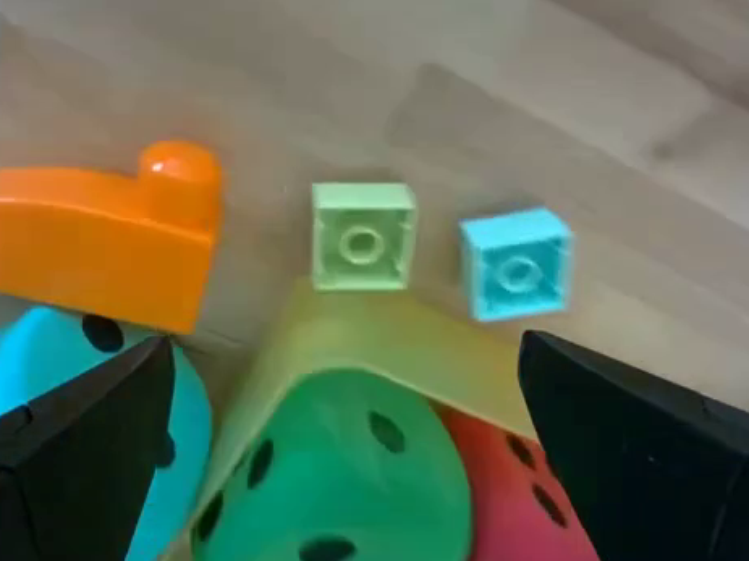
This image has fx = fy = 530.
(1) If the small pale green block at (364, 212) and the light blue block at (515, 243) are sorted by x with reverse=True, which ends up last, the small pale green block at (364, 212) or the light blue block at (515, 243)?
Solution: the small pale green block
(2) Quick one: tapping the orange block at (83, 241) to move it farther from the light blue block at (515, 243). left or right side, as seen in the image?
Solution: right
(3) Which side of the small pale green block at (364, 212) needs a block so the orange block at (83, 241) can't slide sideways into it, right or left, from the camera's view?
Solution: left
